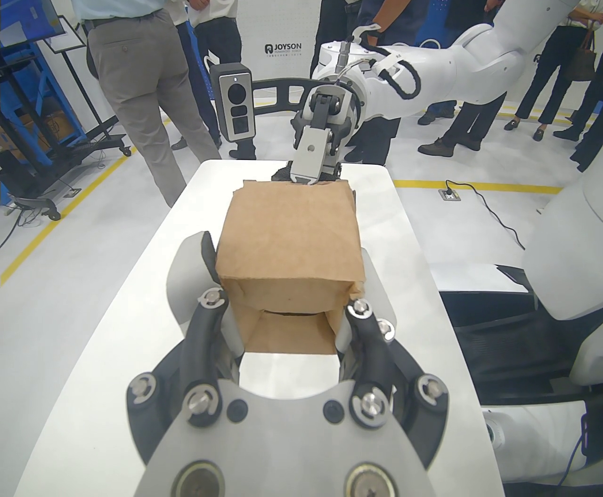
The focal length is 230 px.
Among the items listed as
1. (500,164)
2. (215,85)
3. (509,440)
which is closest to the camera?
(215,85)

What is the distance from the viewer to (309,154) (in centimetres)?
15.5

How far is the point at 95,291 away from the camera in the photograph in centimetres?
114.4

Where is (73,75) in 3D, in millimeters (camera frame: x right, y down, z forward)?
(-2145, -1770, 2005)

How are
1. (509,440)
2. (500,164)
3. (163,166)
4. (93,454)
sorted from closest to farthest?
(93,454)
(509,440)
(163,166)
(500,164)

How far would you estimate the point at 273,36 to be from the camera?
7.396ft

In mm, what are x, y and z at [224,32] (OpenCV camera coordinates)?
(-361, -1261, 1212)

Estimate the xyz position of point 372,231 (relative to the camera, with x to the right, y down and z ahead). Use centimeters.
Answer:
(19.4, -4.9, 51.7)

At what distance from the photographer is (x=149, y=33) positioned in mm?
715

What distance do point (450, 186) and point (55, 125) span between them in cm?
373.1

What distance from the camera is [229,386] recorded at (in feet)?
0.212

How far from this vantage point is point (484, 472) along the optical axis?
0.232m

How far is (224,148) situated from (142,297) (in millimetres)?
2061

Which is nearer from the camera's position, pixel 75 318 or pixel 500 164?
pixel 75 318

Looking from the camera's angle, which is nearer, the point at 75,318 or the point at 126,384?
the point at 126,384

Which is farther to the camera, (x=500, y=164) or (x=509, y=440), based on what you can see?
(x=500, y=164)

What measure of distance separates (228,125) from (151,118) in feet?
3.050

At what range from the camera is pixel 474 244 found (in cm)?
125.0

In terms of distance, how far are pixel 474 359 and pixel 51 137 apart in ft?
10.427

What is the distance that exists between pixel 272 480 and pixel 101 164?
2.889 metres

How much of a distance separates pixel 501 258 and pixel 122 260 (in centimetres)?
214.5

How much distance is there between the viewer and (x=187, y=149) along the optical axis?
2.180 meters

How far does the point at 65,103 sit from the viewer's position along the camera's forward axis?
214.9 centimetres
